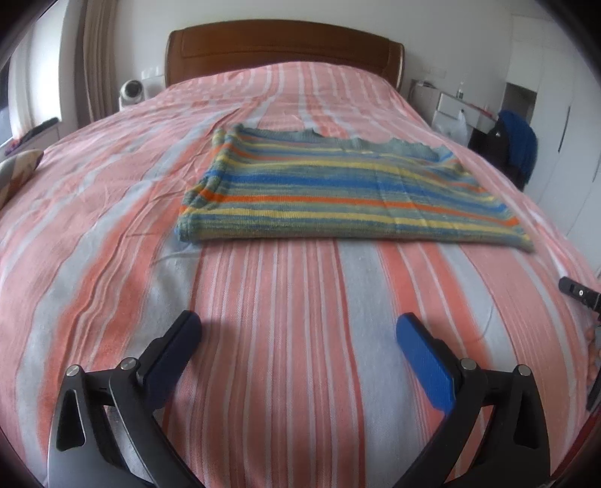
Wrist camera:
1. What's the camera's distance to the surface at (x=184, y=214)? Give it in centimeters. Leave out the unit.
13.8
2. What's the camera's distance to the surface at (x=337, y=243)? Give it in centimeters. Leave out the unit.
14.4
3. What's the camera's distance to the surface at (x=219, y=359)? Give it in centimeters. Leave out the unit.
8.3
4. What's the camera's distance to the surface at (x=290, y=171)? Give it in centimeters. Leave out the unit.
19.3
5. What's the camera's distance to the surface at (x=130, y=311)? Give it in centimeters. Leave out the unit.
8.9
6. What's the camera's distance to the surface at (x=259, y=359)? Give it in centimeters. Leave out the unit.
8.5
